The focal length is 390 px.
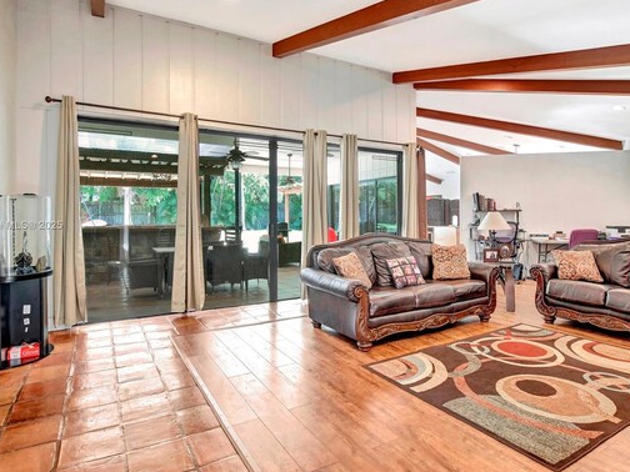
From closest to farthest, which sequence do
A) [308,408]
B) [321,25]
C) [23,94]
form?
[308,408]
[23,94]
[321,25]

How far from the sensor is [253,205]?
17.8 feet

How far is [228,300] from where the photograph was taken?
5355 millimetres

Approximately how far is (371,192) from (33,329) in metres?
4.87

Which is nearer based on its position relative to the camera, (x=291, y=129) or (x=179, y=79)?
(x=179, y=79)

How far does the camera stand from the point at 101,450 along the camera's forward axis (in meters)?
2.13

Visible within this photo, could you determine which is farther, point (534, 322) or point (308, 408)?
point (534, 322)

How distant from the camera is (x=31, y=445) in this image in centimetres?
216

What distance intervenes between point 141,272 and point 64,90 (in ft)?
7.30

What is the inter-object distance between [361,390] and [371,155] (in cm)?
445

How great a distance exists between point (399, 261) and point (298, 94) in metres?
2.84

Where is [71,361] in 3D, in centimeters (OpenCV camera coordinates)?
(-209, 108, 335)

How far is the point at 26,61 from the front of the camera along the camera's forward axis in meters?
3.89

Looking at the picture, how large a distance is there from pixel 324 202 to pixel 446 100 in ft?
11.0

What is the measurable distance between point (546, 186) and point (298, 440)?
27.5 feet

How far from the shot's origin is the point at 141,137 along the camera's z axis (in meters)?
4.67

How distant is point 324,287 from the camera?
13.4ft

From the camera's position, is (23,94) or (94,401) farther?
(23,94)

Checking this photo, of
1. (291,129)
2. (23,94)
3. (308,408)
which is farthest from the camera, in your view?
(291,129)

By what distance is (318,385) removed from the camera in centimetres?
296

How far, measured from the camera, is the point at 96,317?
4496 mm

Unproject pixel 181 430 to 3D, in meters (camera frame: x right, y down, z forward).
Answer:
(-0.79, 1.15, 2.34)

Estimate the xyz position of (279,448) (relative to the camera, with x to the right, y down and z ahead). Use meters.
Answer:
(-0.20, 1.16, 2.17)
